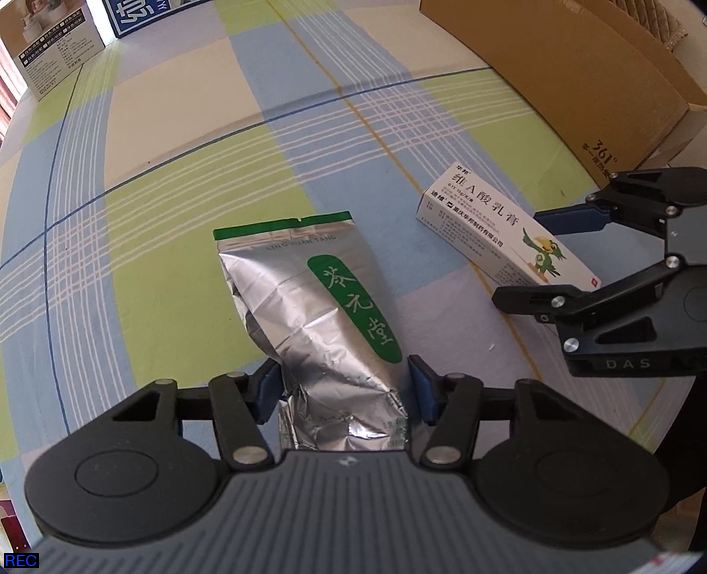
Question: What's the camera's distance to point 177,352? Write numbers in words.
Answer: Seventeen centimetres

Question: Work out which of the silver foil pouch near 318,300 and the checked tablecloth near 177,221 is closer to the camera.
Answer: The silver foil pouch

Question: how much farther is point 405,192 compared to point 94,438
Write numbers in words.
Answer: Sixteen centimetres

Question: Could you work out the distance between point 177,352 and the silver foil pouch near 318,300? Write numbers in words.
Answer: Ten centimetres

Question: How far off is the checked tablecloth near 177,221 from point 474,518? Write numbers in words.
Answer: Twenty-two centimetres

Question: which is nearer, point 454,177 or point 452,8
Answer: Point 454,177

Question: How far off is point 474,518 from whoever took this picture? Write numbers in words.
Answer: Four centimetres

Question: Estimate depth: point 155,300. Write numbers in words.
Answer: Eighteen centimetres

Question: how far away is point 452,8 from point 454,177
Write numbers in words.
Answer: Twenty-eight centimetres

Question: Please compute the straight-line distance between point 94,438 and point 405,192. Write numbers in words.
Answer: Twenty-one centimetres

